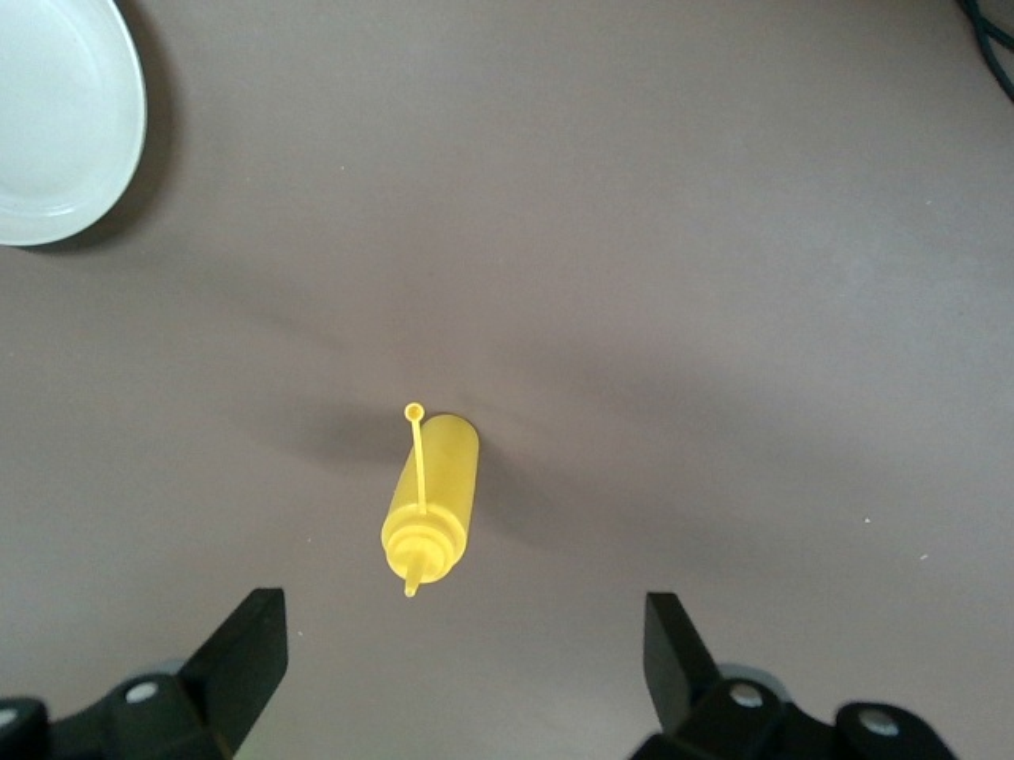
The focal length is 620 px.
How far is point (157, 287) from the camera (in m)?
0.43
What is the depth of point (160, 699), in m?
0.10
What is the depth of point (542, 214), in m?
0.42
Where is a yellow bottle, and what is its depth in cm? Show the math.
Location: (428, 509)
Edge pixels: (393, 495), (472, 511)
Apparent size = sqrt((472 - 393)^2 + (511 - 495)^2) = 81 px
Actual size: about 4.8 cm
Depth = focal length * actual size / apparent size = 620 * 4.8 / 81 = 36.7 cm
